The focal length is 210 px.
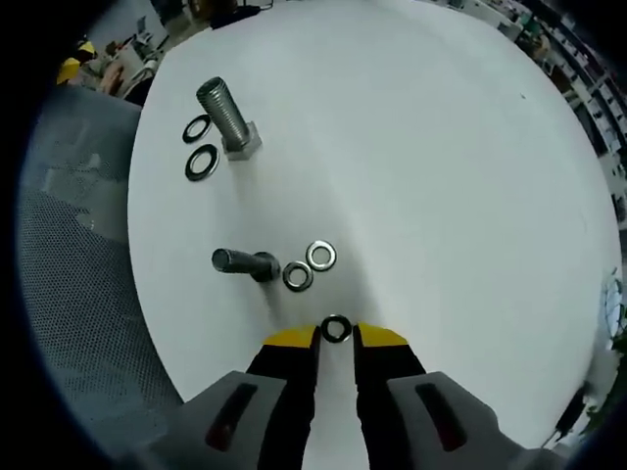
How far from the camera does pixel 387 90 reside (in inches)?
6.30

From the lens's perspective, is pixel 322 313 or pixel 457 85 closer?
pixel 322 313

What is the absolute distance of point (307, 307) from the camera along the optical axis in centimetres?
12.6

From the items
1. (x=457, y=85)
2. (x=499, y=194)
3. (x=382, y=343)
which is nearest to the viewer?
(x=382, y=343)

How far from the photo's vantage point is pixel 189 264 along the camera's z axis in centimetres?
13.1

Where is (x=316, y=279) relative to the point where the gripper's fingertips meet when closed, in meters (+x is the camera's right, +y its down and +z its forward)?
(-0.018, -0.028, 0.001)

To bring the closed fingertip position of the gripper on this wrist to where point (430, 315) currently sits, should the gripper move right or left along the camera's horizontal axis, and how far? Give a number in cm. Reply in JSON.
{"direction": "right", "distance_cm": 5.9}

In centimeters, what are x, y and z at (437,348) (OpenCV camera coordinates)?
(7.9, 8.1, 11.9)

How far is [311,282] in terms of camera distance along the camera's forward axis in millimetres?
127

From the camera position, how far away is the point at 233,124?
11.3 centimetres

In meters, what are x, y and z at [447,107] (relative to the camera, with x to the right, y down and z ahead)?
(0.123, -0.133, 0.158)

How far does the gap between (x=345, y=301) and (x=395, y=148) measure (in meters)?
0.12

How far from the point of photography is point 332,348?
12.0 cm

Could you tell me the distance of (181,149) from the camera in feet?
0.49

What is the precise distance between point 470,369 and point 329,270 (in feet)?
0.48

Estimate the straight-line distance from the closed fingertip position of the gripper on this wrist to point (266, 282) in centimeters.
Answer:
5.7

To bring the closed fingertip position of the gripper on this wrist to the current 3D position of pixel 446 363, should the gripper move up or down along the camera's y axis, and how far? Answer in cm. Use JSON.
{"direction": "down", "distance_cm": 4.1}

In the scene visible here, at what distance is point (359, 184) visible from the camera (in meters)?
0.14

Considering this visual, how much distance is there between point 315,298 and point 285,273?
25 millimetres

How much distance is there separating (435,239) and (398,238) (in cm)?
2.9

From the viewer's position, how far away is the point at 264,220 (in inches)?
5.37

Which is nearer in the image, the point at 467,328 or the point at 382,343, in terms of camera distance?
the point at 382,343

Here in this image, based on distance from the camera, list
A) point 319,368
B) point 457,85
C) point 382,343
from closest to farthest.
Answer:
1. point 382,343
2. point 319,368
3. point 457,85

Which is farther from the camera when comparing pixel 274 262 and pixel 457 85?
pixel 457 85

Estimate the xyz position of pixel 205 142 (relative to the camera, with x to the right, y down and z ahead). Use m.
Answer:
(-0.111, -0.084, 0.151)

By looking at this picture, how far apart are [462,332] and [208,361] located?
0.637 ft

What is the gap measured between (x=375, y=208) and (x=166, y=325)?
192 millimetres
